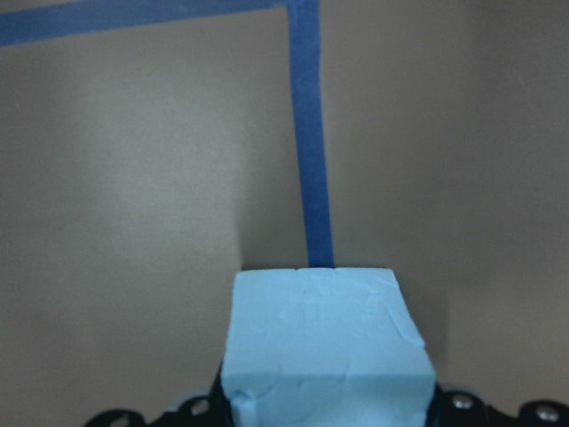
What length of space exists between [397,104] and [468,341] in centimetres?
10.4

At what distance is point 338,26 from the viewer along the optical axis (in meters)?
0.136

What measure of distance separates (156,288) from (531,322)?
0.510ft

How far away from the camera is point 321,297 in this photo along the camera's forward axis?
0.492ft

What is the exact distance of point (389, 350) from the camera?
0.125m

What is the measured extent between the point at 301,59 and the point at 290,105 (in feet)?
0.052

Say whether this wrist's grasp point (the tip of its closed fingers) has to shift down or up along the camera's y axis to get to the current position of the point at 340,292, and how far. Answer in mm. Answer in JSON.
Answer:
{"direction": "up", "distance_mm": 29}

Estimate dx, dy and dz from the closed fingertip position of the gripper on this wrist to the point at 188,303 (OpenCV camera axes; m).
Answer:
(-0.053, -0.020, 0.014)

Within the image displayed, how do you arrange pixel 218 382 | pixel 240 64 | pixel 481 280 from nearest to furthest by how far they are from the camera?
pixel 218 382, pixel 240 64, pixel 481 280

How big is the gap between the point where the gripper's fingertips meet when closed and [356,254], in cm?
4.4

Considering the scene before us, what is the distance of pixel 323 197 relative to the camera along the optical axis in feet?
0.511

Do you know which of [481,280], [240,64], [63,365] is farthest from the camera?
[63,365]

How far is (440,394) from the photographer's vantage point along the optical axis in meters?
0.111

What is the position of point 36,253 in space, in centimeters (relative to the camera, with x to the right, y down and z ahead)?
(-10.2, 1.6, 16.9)

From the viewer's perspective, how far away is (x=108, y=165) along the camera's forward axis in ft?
0.510

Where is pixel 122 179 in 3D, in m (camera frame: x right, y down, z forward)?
(-0.062, -0.013, 0.157)

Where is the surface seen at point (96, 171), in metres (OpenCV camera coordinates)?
(-0.072, -0.016, 0.157)

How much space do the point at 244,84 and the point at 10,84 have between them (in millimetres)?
84

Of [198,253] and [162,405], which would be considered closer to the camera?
[198,253]

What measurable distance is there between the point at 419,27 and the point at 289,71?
45 millimetres

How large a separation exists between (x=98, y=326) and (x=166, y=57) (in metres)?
0.117

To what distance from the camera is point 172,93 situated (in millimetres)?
146

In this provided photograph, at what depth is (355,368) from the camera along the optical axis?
0.118 meters

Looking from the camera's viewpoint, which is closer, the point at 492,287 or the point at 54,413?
the point at 492,287

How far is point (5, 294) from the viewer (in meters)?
0.177

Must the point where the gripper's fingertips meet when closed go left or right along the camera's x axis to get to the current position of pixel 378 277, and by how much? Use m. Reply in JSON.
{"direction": "right", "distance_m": 0.024}
